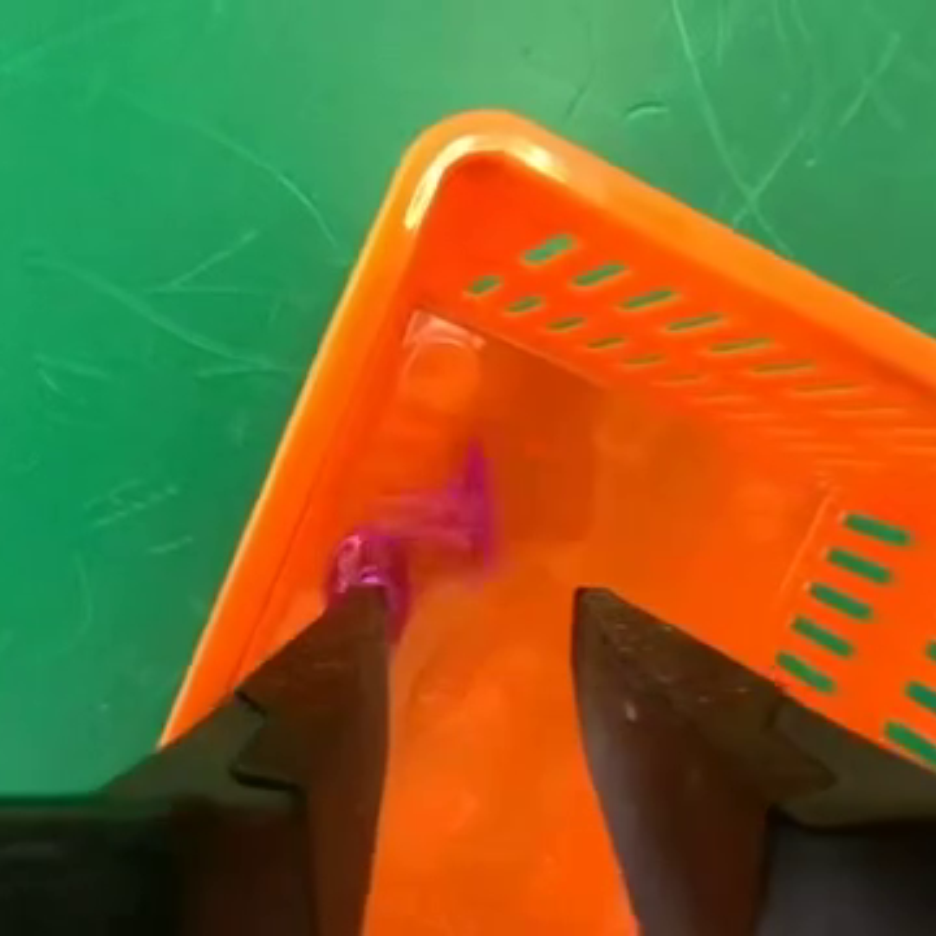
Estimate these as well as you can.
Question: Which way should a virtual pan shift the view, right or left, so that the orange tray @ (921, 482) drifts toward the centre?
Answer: right

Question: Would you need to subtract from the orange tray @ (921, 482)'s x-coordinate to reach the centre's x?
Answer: yes

